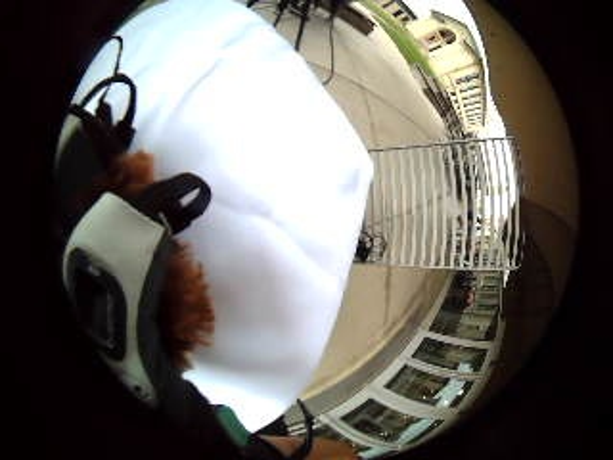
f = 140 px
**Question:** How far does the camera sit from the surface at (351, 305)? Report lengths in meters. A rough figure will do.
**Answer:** 1.23 m

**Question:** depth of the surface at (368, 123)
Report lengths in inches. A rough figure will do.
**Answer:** 50 in

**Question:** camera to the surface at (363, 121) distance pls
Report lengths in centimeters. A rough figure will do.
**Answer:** 123 cm

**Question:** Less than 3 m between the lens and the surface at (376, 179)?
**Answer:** yes

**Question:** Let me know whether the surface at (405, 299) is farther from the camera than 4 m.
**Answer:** no

